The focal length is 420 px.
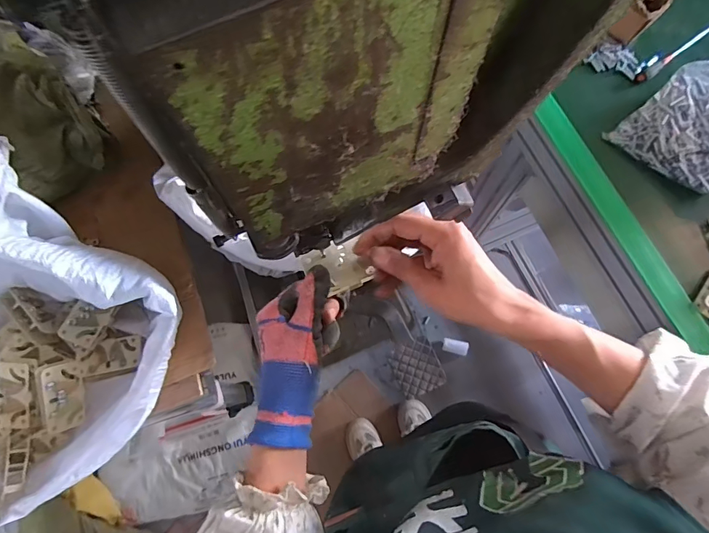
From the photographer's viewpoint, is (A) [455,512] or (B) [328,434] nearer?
(A) [455,512]

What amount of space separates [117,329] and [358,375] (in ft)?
3.040

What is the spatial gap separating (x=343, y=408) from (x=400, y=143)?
1245 millimetres

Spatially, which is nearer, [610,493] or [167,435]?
[610,493]

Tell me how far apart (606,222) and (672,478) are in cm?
41.6

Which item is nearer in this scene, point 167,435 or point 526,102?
point 526,102

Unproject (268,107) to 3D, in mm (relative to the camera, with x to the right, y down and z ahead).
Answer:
(-24, -45, 118)

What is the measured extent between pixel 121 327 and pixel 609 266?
71.4 centimetres

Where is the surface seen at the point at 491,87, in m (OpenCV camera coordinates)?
(0.064, -0.084, 0.201)

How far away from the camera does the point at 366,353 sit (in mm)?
1383

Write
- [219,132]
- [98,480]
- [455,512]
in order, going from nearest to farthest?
[219,132]
[455,512]
[98,480]

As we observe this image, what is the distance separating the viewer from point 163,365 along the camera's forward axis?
501mm

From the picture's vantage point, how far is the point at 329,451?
126.4 cm

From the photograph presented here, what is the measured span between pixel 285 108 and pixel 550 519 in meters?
0.266

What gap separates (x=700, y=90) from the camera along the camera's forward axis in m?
0.659

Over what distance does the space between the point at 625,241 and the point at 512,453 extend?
36.9 centimetres

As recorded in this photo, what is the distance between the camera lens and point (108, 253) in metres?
0.491

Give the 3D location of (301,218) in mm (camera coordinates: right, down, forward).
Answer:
(-24, -22, 189)

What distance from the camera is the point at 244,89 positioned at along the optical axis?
10.8 cm

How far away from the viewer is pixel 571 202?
0.688m

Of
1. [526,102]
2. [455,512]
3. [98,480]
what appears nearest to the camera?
[526,102]

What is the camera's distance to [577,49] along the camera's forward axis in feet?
0.557

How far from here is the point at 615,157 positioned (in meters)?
0.681
